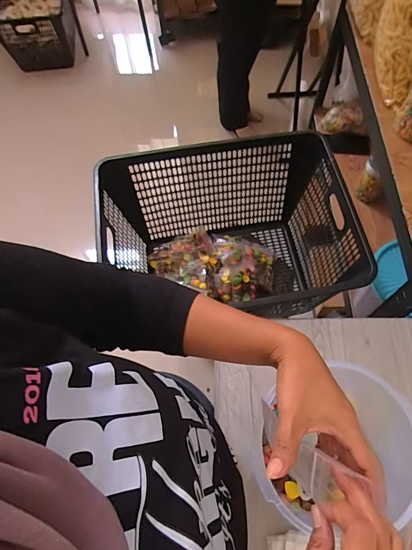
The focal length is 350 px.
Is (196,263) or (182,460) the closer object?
(182,460)

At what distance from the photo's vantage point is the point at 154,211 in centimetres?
101.4

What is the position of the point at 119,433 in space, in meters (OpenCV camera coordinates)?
(-0.058, 0.109, 0.240)

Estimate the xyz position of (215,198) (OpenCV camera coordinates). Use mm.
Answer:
(33, -214, 1013)

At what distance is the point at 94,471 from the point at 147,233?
886 mm

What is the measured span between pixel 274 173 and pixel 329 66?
0.66 m

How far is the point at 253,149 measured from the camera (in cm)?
88.0

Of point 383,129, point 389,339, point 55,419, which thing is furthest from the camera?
point 383,129

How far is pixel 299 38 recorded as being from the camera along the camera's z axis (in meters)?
1.96

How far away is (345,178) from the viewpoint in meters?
1.17

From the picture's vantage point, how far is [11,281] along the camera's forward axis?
0.821 ft

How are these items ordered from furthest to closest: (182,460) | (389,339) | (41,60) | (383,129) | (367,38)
(41,60) → (367,38) → (383,129) → (389,339) → (182,460)

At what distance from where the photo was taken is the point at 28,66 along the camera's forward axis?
6.958 ft

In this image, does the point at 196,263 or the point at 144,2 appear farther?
the point at 144,2

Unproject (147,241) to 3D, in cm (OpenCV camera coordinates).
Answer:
(-17.2, -9.7, 108.5)

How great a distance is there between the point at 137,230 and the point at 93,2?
6.328 feet

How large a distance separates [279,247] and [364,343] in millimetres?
472

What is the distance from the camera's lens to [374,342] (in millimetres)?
661

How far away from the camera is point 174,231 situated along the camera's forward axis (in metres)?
1.08

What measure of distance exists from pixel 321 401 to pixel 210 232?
2.754 feet

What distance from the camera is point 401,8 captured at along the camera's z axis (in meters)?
0.68

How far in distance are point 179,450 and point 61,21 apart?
2199mm

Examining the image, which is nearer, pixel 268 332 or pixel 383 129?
pixel 268 332
